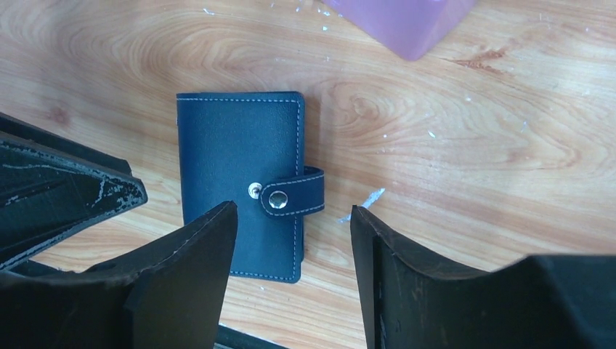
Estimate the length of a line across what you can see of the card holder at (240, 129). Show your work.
Actual size: about 10.4 cm
Opposite edges: (249, 93), (253, 277)
Apparent size = sqrt((253 - 249)^2 + (277 - 93)^2) = 184 px
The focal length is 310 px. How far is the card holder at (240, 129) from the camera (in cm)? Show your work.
Distance from the camera = focal length * actual size / apparent size = 310 * 10.4 / 184 = 17.5 cm
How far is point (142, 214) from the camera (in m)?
0.210
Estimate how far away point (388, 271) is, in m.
0.081
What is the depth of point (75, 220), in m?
0.140
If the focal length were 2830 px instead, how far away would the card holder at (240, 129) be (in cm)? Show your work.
Distance from the camera = focal length * actual size / apparent size = 2830 * 10.4 / 184 = 160.0 cm
